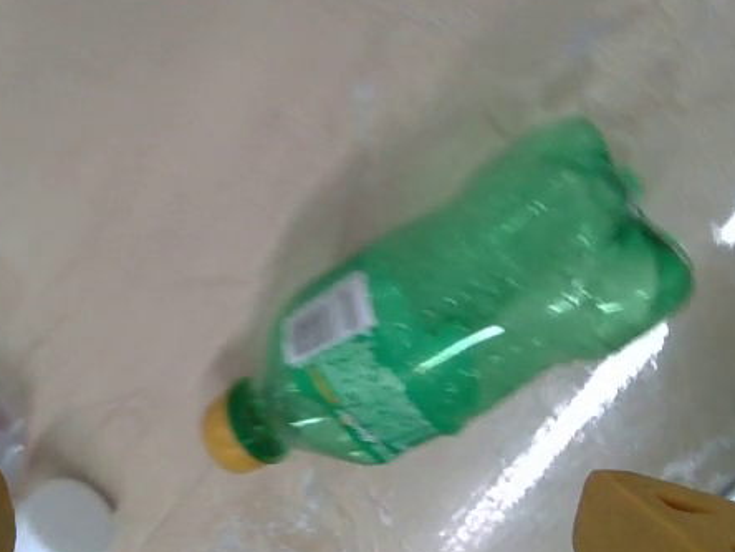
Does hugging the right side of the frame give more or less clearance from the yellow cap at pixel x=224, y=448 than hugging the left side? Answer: More
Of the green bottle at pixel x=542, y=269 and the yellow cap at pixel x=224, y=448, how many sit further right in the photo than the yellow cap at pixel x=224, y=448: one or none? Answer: One
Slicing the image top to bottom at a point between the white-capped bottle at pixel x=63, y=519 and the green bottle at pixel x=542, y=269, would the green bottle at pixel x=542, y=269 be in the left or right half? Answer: Right
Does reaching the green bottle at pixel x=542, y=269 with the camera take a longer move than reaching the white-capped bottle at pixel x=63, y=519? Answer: No
